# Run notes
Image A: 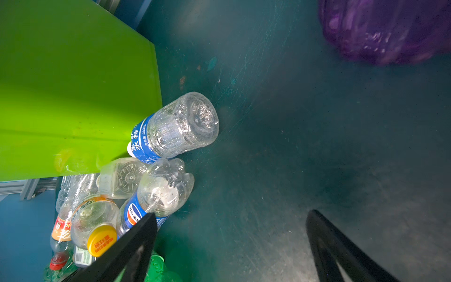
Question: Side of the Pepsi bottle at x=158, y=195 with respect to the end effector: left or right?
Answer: left

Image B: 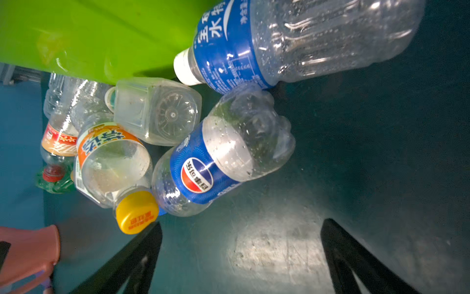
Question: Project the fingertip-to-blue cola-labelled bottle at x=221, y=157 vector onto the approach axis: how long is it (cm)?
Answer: roughly 2.7 centimetres

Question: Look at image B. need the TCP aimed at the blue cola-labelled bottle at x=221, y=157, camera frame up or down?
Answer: up

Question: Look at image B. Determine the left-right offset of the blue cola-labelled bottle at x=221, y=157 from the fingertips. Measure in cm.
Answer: left 0.8 centimetres

